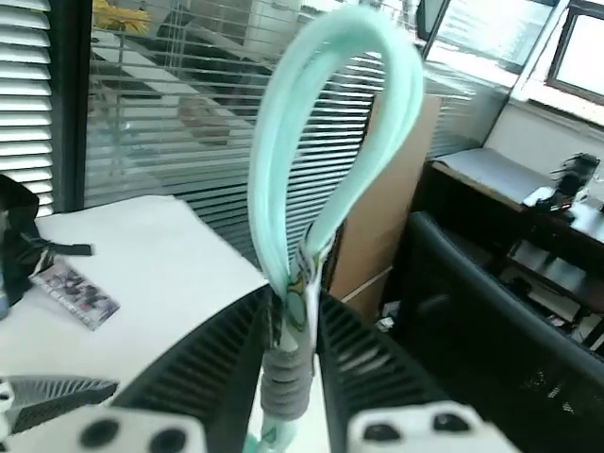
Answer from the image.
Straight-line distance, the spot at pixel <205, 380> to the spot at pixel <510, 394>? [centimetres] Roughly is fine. My estimate is 60 cm.
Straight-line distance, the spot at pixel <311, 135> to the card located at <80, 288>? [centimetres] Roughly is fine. My estimate is 64 cm.
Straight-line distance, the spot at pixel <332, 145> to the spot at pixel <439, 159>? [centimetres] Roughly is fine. My estimate is 53 cm.
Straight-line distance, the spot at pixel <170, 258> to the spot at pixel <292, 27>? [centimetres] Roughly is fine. My estimate is 50 cm.
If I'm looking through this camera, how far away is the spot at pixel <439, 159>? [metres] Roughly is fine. 1.46 m, roughly.
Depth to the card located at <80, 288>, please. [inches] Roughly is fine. I'd estimate 21 in.
